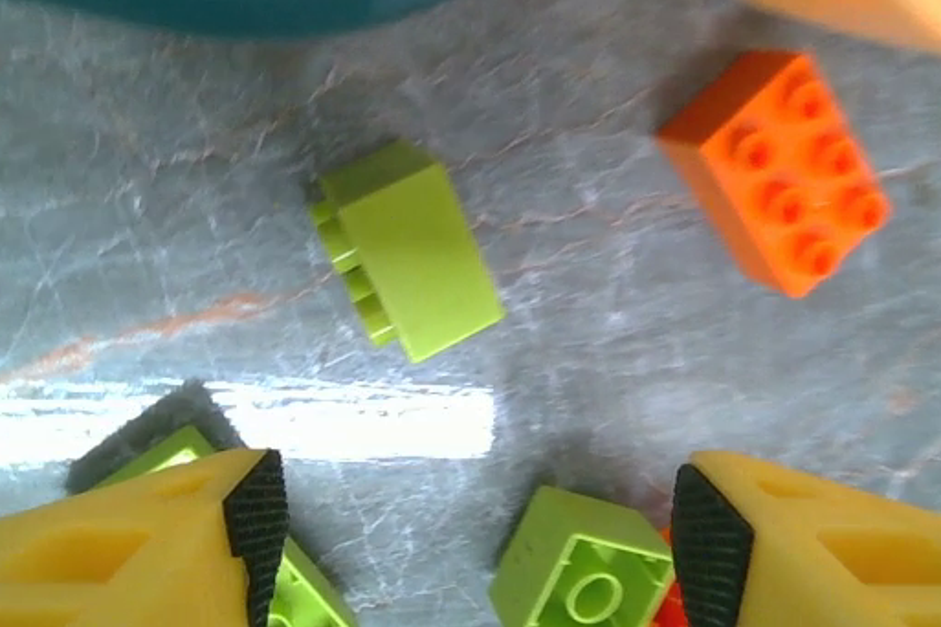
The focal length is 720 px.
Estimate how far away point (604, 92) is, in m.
0.161
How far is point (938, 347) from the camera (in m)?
0.213
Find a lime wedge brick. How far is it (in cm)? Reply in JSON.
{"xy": [404, 252], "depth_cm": 12.2}
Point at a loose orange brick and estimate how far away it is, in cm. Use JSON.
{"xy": [778, 173], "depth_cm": 15.7}
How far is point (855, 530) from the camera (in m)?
0.069
